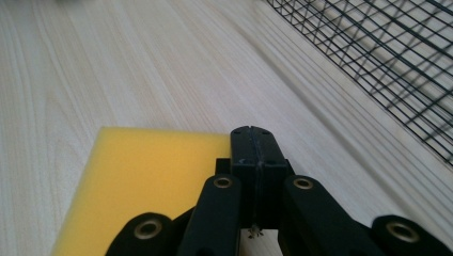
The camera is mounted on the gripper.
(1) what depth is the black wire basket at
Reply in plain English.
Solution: The range from the camera to the black wire basket is 0.158 m.
